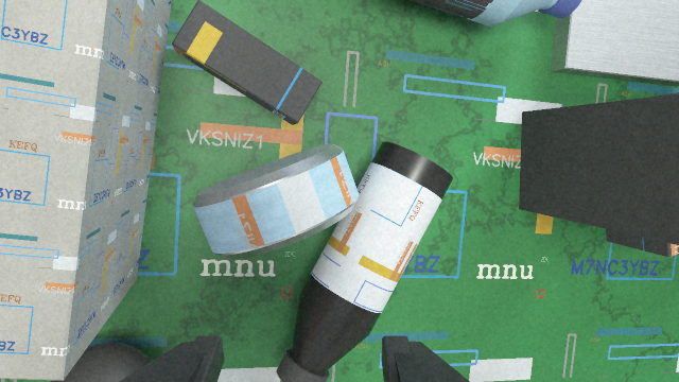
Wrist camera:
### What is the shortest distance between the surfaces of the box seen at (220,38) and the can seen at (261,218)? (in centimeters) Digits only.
1.7

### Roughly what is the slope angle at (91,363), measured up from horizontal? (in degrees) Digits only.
65

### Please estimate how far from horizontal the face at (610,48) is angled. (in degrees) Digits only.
0

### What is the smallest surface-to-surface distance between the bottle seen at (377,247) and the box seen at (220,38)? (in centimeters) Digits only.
5.1

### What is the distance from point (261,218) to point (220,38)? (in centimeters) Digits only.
10.8

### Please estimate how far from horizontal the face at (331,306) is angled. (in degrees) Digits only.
29

